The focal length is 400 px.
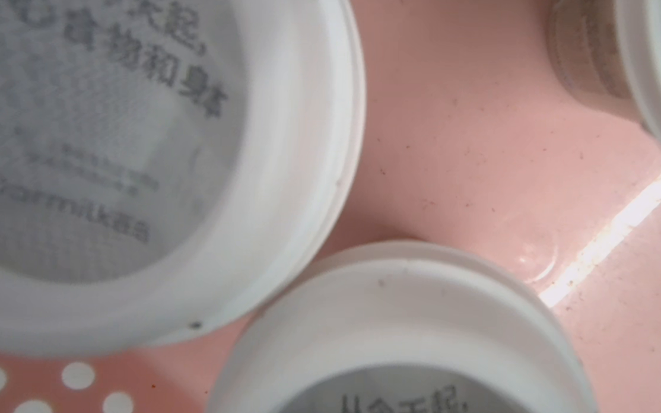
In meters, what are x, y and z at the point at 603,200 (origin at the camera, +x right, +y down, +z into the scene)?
(0.089, -0.002, 0.121)

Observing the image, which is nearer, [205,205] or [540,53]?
[205,205]

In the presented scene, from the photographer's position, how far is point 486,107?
0.12m

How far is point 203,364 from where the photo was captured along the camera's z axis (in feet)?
0.49

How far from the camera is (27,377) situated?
0.12 meters

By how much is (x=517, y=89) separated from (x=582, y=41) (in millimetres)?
29

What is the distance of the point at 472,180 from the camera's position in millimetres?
125

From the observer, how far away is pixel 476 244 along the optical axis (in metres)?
0.13

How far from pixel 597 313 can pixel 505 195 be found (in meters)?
0.05

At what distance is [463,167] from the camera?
12.4 cm

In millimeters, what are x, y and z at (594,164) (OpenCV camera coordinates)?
(85, -13, 119)

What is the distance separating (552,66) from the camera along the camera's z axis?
0.362 ft

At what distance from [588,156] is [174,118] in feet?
0.40

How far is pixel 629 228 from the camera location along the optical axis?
0.12 m

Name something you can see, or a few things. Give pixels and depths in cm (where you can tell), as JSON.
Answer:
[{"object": "pink basket", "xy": [454, 90], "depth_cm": 11.8}, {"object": "lowest cup", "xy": [397, 387]}]

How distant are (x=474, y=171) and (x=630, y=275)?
63 millimetres

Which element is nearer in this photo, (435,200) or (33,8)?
(33,8)

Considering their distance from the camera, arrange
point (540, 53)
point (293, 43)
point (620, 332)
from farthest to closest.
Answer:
point (620, 332)
point (540, 53)
point (293, 43)
